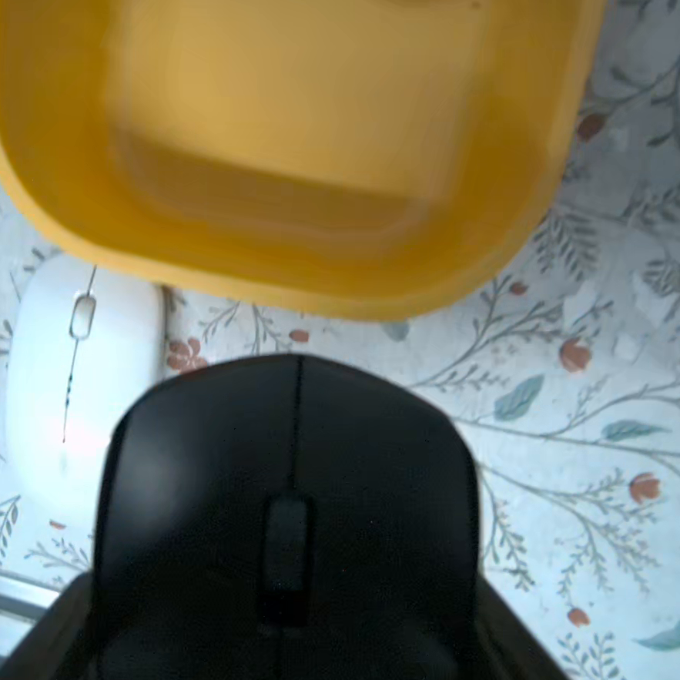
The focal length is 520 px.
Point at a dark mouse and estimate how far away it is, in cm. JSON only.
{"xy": [287, 526], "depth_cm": 7.3}
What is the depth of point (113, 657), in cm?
7.6
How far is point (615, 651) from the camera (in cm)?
21.8
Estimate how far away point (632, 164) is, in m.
0.193
